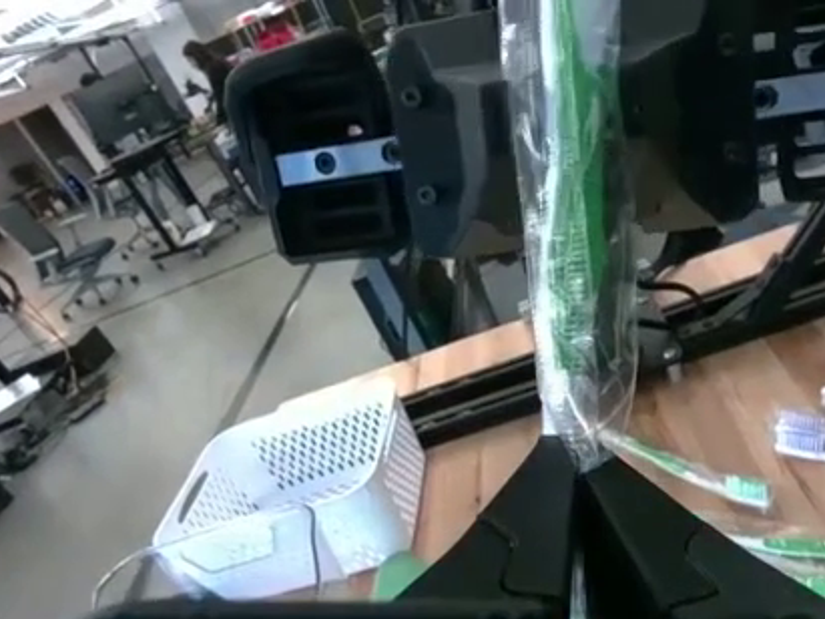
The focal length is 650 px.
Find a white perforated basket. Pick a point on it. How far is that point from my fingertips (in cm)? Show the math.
Where the fingertips would meet: at (572, 481), depth: about 11.0 cm
White perforated basket: at (300, 525), depth: about 46.3 cm
Ahead = object depth - fingertip depth = 46.3 - 11.0 = 35.3 cm
Right of the fingertips: about -16.1 cm
Down from the fingertips: about 9.4 cm
Total distance = sqrt(ahead^2 + right^2 + down^2) = sqrt(35.3^2 + (-16.1)^2 + 9.4^2) = 39.9 cm
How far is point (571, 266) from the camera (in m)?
0.099
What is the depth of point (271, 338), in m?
3.463
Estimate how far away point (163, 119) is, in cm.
503.2
